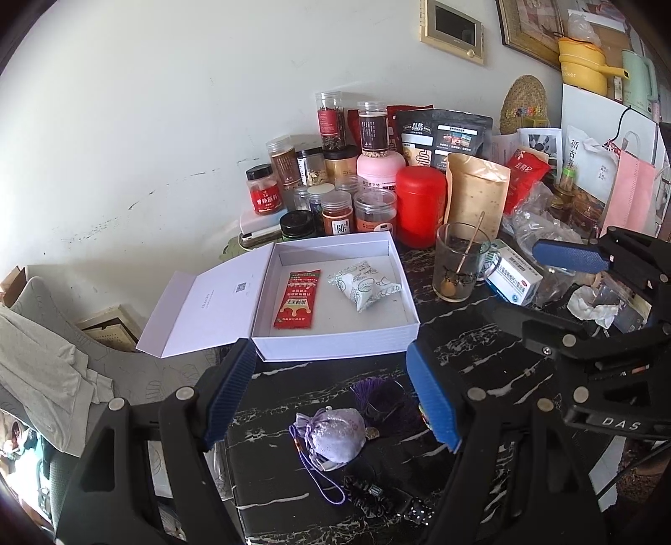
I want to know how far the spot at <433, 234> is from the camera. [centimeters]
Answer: ~50.2 centimeters
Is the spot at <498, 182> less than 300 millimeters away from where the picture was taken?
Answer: no
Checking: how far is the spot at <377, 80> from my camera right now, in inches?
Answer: ~19.8 inches
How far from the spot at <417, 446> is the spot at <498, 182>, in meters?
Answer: ~0.446 meters
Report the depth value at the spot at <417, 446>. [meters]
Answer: ~0.243 meters
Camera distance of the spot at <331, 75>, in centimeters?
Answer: ~47.4 centimeters
